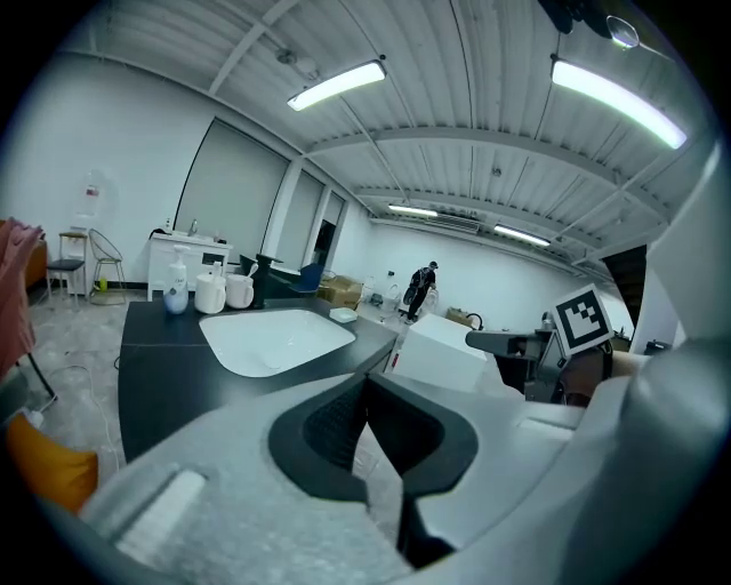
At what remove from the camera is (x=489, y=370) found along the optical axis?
7.686 ft

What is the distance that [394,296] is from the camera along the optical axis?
4.787 m

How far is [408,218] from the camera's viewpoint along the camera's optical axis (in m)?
4.729

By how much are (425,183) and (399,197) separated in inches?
27.66

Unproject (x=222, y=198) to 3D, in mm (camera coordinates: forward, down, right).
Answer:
(1992, -1408, -2172)

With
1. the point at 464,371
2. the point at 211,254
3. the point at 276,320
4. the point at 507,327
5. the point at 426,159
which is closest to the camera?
the point at 276,320

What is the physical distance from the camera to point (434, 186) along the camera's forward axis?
295.7 centimetres

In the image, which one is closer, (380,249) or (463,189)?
(463,189)

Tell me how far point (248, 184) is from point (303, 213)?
1.294 metres

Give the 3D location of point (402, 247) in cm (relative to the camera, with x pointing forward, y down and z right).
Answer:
(504.8, -130.4, 113.6)

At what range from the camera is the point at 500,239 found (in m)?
3.751

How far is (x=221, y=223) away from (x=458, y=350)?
3520 millimetres

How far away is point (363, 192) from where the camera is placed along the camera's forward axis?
3.946 meters

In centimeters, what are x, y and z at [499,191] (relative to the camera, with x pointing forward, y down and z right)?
(225.6, -169.4, 229.7)

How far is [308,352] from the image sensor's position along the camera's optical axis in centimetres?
40.8

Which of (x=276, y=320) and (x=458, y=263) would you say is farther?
(x=458, y=263)

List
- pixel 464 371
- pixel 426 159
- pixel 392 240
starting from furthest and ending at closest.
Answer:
pixel 392 240
pixel 426 159
pixel 464 371

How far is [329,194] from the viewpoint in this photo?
368.4 centimetres

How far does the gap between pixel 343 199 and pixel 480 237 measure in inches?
144.89

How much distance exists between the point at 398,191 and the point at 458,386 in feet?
12.511

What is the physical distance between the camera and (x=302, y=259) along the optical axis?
3.780 m

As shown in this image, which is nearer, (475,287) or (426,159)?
(426,159)

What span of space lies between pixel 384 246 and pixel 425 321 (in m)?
3.701
